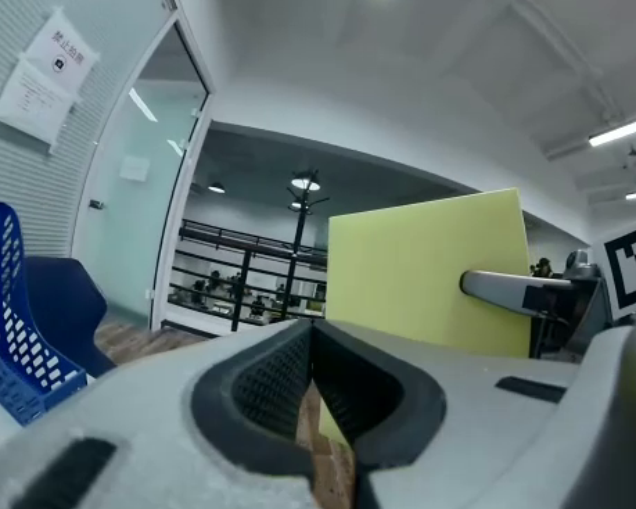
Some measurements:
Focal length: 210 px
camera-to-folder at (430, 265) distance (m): 0.22
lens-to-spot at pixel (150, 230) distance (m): 1.41
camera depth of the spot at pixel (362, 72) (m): 1.90
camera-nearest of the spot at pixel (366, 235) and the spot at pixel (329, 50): spot at pixel (366, 235)
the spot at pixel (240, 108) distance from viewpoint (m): 1.78
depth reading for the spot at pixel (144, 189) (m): 1.20
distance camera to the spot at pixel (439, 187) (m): 3.93
